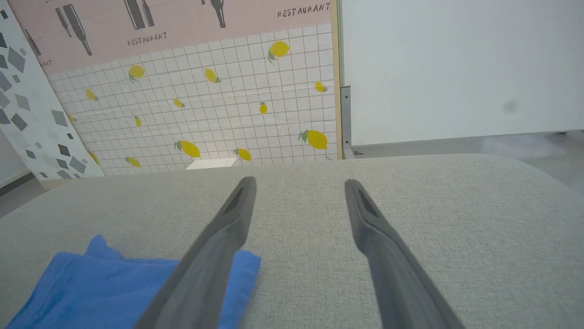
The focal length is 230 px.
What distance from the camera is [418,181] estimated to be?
348mm

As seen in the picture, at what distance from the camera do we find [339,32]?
799 mm

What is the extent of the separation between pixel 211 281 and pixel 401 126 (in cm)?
114.3

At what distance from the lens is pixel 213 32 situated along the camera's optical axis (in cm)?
80.1

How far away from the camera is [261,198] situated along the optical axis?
0.356 m

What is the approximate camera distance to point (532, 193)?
11.68 inches

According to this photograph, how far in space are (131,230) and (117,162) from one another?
1.085m

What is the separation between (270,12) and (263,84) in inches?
9.41

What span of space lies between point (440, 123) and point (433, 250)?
39.09 inches

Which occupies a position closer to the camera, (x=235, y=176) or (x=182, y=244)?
(x=182, y=244)

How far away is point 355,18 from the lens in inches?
34.24

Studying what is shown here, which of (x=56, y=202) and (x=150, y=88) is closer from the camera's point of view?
(x=56, y=202)

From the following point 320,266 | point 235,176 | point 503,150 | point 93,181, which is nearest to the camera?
point 320,266

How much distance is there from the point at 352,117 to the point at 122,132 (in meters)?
1.102

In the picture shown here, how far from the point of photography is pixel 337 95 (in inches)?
33.78

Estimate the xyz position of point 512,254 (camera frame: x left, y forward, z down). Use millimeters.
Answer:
(-223, 220, 92)

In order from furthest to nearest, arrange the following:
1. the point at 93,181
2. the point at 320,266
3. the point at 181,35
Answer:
the point at 181,35, the point at 93,181, the point at 320,266

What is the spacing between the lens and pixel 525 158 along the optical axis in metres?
1.006

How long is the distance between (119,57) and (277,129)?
27.45 inches

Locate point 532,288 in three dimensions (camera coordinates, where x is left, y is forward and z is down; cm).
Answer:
(-21.5, 19.0, 11.1)

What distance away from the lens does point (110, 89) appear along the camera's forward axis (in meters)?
0.951

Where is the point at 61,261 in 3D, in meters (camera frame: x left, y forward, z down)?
(0.241, 0.222, 0.101)

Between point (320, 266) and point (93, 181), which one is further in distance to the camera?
point (93, 181)
